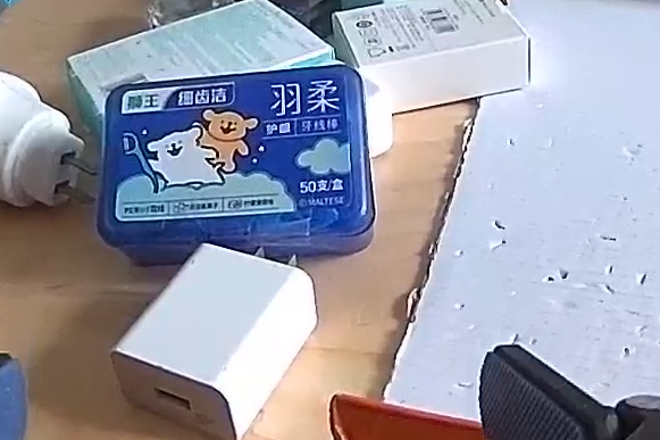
**Question:** In terms of the image's left and right, which way does the blue floss case at <237, 167> go to reach the white carton at <431, 42>?
**Answer:** right

**Question:** quick one: does the teal carton at <195, 51> move right or left to get to the white carton at <431, 42>?
**Answer:** right

**Question:** Is the white charger supposed to come closer to the camera or go farther from the camera to get to the white carton at <431, 42>?
**Answer:** farther

**Question:** Versus the white charger, is the white carton at <431, 42> further right or further left in the image?
**Answer:** right

**Question:** Imagine the robot picked up the teal carton at <195, 51> and placed it at the white charger. Would it have moved the object closer to the camera or farther from the camera?
**Answer:** closer

